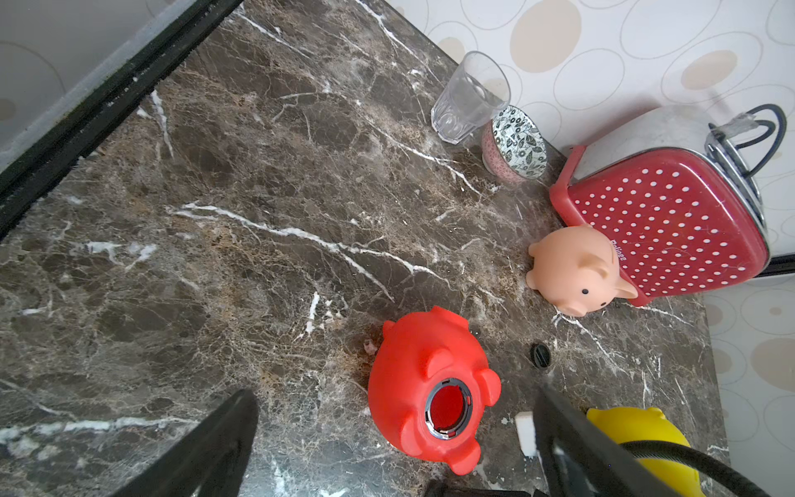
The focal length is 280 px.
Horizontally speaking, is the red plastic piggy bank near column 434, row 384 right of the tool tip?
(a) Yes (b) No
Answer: a
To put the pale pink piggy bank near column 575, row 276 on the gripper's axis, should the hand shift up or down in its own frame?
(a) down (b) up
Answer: a
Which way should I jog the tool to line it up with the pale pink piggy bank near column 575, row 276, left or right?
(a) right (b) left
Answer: a
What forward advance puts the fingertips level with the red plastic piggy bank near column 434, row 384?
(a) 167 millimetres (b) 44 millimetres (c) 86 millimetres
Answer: c
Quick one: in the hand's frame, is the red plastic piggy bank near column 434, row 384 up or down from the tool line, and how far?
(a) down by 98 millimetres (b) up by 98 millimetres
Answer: a
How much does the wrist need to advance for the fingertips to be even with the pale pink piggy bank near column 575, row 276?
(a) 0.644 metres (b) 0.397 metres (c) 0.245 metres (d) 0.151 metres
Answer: c
